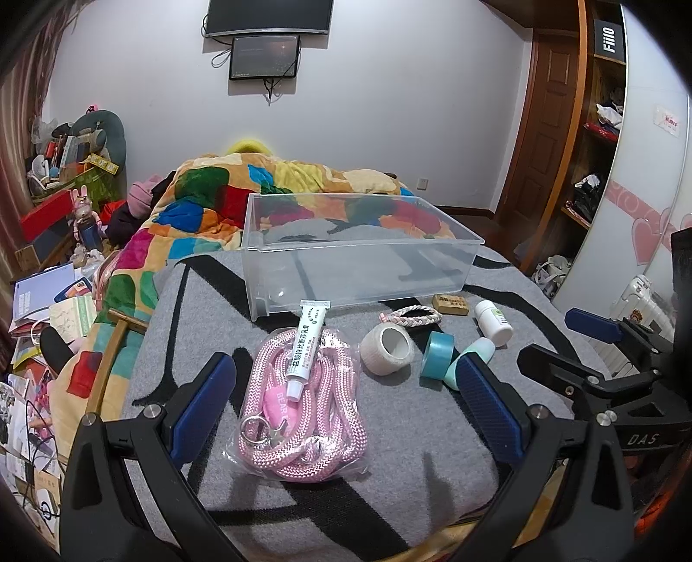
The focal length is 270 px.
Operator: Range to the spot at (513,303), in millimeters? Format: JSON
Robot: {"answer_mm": 297}
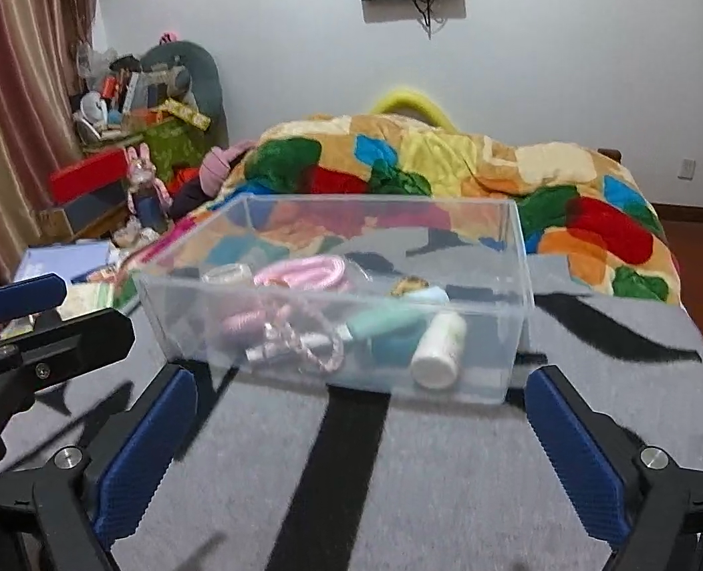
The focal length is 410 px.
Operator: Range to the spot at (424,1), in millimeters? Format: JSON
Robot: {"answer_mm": 1327}
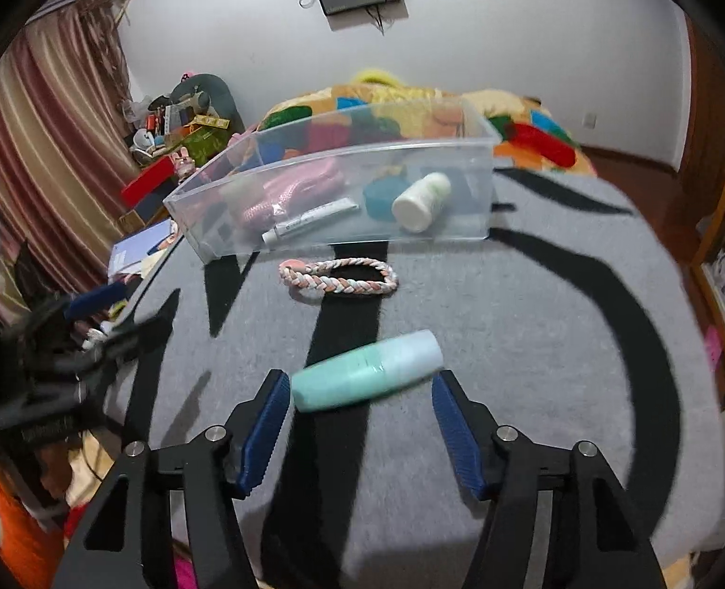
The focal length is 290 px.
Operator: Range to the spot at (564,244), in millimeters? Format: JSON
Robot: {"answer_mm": 163}
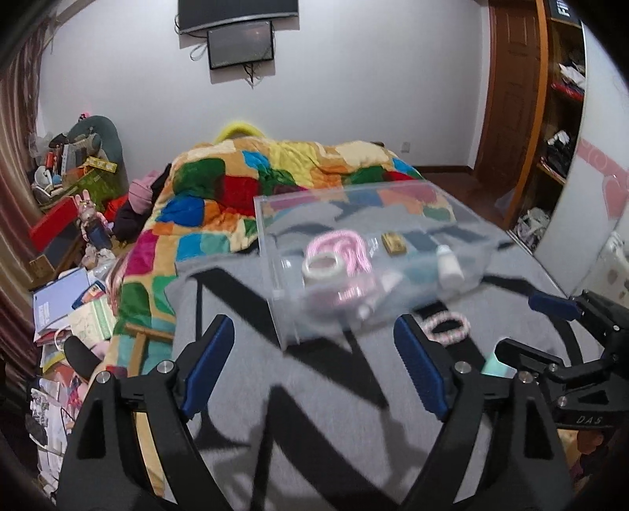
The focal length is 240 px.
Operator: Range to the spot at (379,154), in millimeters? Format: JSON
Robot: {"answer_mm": 799}
